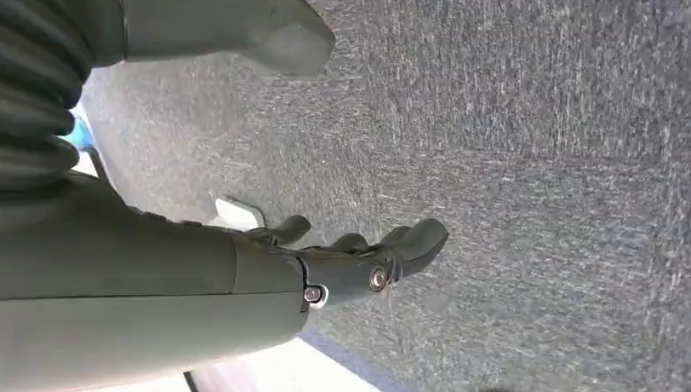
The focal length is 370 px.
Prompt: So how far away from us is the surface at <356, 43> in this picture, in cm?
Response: ~70.9 cm.

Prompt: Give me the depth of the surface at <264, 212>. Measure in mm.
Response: ~1187 mm.

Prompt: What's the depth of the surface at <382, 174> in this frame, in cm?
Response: ~79.1 cm.

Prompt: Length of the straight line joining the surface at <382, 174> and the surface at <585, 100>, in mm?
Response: ~393 mm.

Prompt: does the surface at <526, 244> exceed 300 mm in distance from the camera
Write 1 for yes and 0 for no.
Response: 1

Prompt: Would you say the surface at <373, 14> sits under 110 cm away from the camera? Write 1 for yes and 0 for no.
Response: 1

